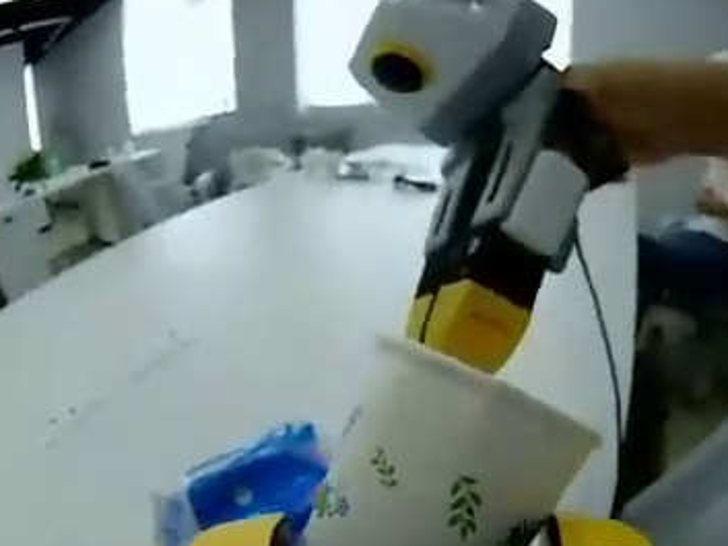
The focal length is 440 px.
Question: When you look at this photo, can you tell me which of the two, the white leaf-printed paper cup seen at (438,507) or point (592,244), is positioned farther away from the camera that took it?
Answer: Point (592,244) is the farther one.

